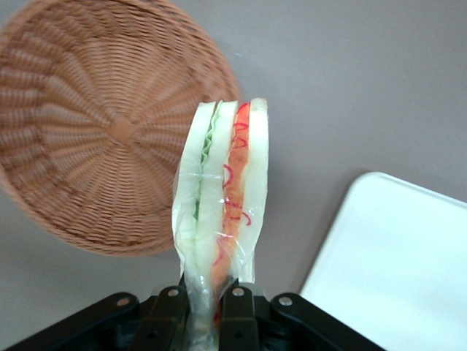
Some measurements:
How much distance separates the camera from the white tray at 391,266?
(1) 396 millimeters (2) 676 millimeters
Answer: (1) 396 millimeters
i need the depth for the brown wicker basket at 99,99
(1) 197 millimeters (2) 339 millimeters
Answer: (2) 339 millimeters
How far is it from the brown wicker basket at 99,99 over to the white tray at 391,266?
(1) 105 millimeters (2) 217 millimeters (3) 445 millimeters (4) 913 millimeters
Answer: (3) 445 millimeters
